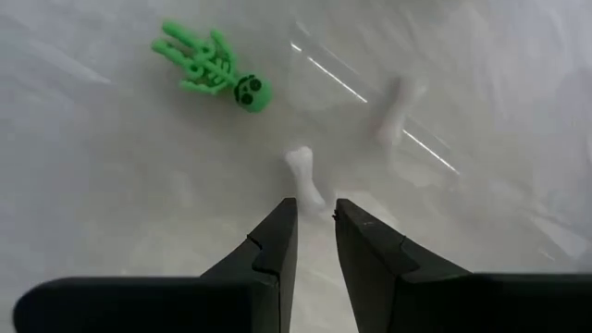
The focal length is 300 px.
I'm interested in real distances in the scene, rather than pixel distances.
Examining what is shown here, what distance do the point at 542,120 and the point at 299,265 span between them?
0.375ft

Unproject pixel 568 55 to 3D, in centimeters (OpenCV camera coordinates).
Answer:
(10.5, -4.2, 11.4)

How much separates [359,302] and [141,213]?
77 mm

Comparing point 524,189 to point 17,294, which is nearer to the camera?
point 17,294

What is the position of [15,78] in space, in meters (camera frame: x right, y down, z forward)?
(-0.081, -0.025, 0.087)

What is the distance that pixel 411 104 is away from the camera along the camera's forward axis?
109 mm

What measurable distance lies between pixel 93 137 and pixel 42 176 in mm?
21

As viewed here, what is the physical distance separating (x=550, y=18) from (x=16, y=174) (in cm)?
19.1

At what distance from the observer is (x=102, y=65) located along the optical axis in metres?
0.090

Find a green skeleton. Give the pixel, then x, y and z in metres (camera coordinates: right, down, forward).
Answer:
(215, 67), at (-0.022, -0.028, 0.084)

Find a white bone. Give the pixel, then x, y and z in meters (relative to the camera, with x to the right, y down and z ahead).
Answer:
[305,176], at (0.004, 0.004, 0.111)

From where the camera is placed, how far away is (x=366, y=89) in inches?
4.14

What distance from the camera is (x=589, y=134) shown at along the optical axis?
12.6cm

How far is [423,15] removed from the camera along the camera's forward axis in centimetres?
10.1

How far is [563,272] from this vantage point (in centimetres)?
14.7

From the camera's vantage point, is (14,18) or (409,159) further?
(409,159)

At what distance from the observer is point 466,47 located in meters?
0.107

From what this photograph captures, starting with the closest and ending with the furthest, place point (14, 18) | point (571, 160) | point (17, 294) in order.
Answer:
point (14, 18)
point (17, 294)
point (571, 160)

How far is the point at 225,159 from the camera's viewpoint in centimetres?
10.4
